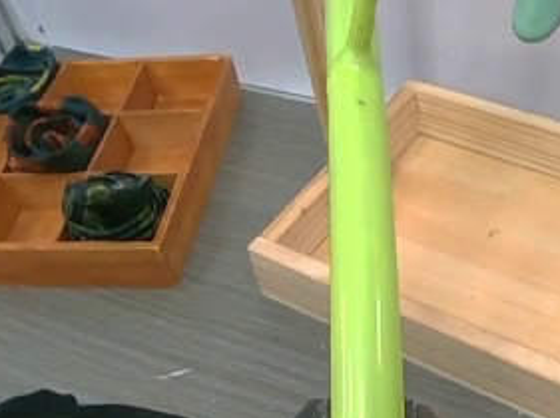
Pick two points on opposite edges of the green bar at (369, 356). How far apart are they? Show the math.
Physical size ≈ 1.1 cm
Edges: (332, 357), (402, 356)
Apparent size = √((402 − 332)² + (357 − 356)²) = 70 px
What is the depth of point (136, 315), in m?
0.626
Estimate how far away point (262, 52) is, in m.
0.789
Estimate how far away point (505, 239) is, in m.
0.631
